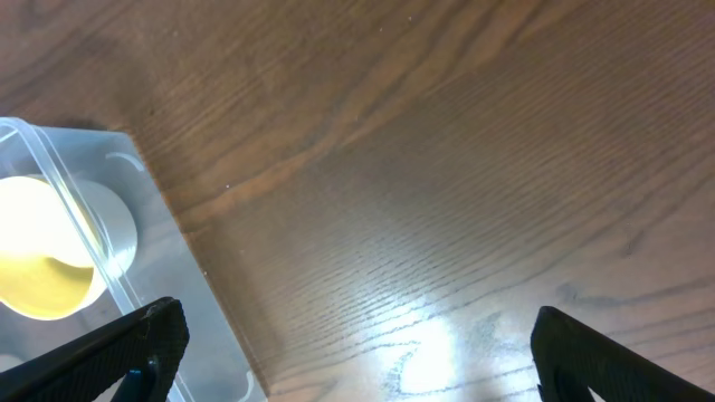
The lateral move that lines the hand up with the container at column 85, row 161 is 0.21 m to the left.
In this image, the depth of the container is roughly 0.28 m.
